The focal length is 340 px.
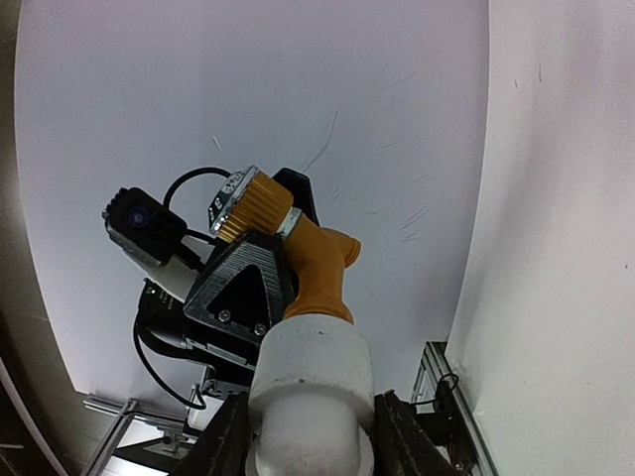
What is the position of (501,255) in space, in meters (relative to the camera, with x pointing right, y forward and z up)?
(0.282, 0.452, -0.025)

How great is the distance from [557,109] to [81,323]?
100.8cm

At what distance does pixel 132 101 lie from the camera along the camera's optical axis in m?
0.531

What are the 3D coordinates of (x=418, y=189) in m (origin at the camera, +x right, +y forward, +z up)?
(0.184, 0.562, 0.083)

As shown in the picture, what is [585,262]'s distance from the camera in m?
0.265

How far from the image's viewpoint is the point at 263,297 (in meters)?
0.186

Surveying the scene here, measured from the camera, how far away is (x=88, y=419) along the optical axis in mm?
1083

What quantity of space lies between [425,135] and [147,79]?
49.4 centimetres

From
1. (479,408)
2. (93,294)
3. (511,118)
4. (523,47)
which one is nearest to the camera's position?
(523,47)

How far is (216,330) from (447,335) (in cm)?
59.3

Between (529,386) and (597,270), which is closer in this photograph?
(597,270)

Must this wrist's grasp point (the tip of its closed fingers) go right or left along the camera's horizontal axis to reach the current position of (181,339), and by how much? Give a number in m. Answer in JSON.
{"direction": "left", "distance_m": 0.111}

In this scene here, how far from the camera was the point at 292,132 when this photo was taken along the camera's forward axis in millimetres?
543

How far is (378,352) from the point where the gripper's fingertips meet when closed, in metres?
0.631

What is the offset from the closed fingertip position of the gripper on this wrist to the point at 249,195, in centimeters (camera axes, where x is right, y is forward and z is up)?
(-2.9, 5.2, 7.0)

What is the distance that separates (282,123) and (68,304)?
0.667 metres

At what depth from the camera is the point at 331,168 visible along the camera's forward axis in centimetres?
55.9

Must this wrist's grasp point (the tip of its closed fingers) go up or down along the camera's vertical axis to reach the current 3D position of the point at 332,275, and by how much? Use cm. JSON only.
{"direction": "up", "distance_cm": 3.4}

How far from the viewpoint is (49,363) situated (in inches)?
38.76

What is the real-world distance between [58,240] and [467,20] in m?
0.934

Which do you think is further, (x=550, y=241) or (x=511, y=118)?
(x=511, y=118)

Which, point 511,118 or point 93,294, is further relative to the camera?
point 93,294

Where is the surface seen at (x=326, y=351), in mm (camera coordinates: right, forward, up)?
(5, 94, -32)

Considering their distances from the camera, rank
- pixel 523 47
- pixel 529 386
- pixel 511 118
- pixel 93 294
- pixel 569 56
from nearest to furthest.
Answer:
pixel 569 56
pixel 529 386
pixel 523 47
pixel 511 118
pixel 93 294

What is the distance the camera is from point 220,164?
0.565 metres

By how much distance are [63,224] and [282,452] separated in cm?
76.8

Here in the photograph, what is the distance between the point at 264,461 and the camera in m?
0.072
